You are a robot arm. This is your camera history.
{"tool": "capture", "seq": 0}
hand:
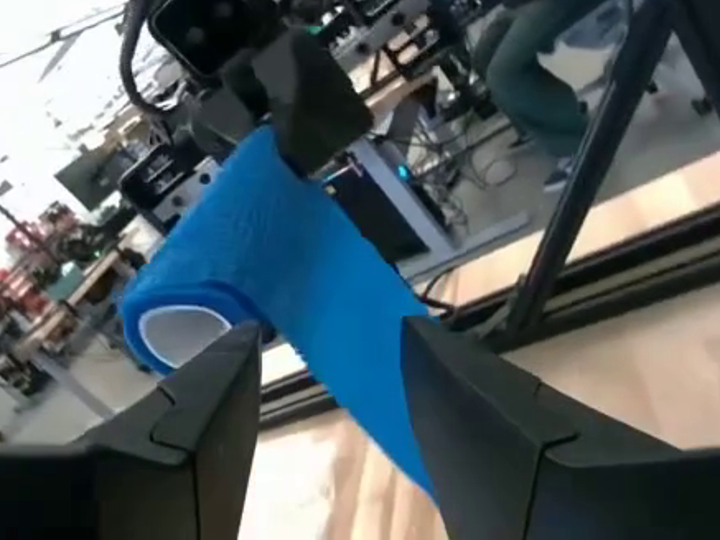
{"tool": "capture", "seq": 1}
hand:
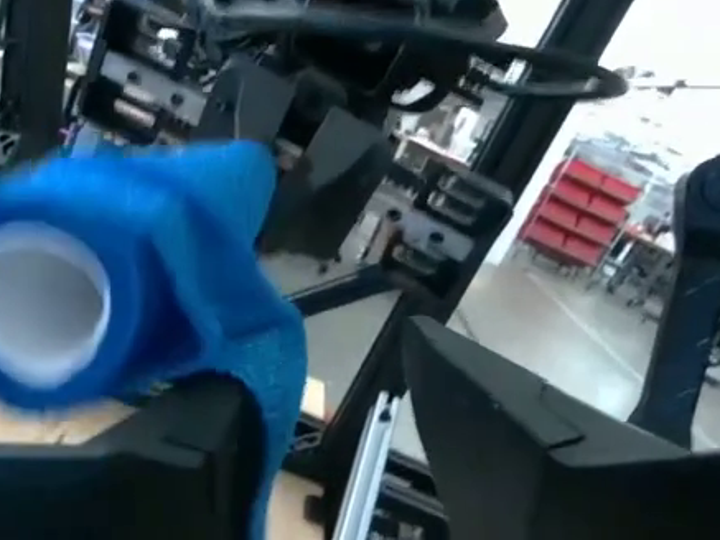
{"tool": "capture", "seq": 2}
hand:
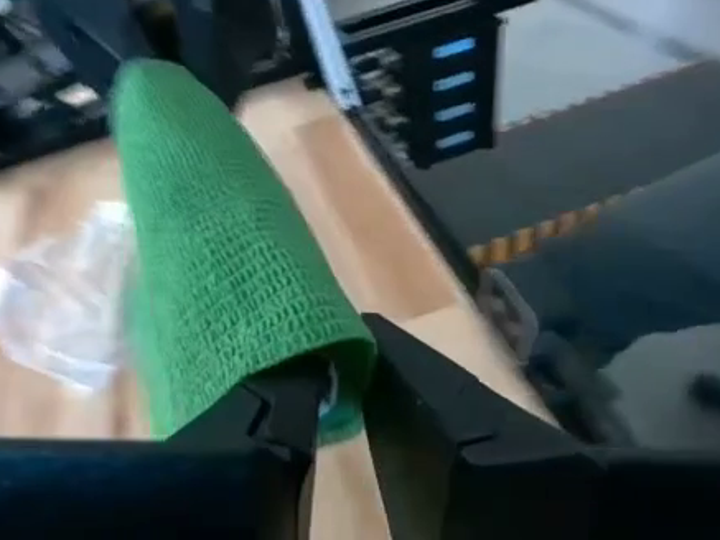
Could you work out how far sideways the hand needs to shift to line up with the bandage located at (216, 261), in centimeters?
left: 2.3
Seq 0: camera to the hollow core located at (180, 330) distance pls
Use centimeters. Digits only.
13.4
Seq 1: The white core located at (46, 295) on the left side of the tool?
Yes
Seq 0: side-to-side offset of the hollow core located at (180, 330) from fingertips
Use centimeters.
left: 3.6
